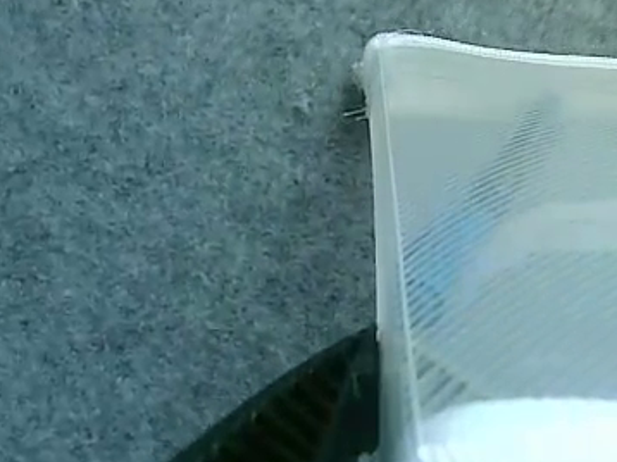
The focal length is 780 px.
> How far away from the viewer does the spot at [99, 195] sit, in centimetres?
29.0 centimetres.
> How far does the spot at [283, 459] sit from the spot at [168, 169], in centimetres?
19.3 centimetres.
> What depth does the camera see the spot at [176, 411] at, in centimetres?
28.6 centimetres.
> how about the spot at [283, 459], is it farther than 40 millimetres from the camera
Yes.
